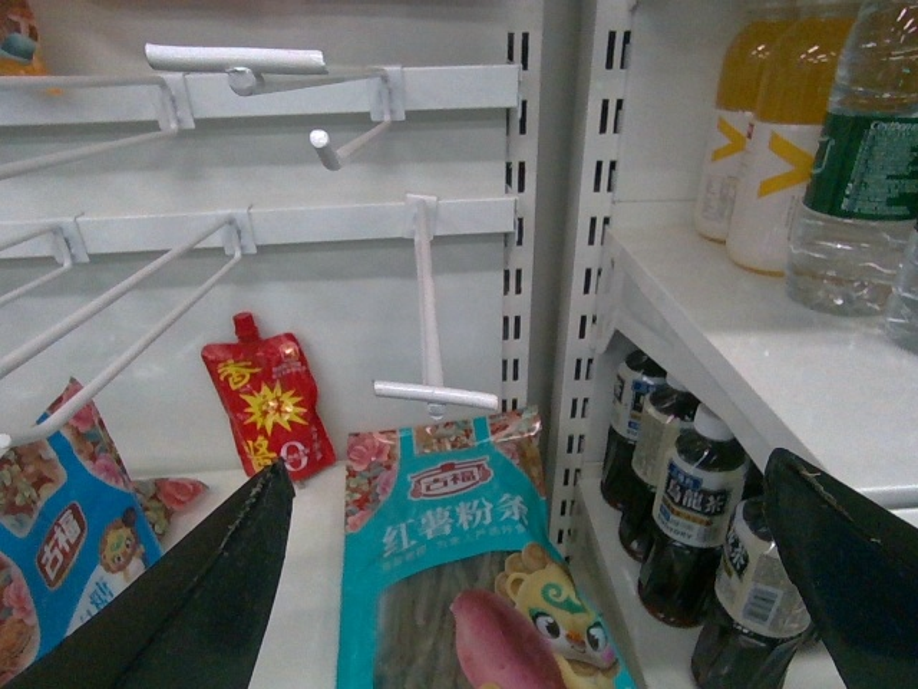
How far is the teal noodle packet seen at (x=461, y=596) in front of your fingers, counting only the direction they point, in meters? about 0.190 m
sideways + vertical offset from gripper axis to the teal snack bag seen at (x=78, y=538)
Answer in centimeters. 22.8 cm left, 17.9 cm down
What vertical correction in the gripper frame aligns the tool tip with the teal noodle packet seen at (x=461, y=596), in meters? 0.284 m down
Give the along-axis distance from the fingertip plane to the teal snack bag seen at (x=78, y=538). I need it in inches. about 5.9 in
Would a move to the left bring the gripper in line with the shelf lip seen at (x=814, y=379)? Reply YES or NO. NO
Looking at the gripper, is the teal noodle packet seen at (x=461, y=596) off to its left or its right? left
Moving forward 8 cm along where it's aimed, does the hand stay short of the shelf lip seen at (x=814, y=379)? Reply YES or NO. YES
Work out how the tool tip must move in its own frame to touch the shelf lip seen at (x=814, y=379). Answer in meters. 0.171 m right, 0.091 m down, 0.175 m forward
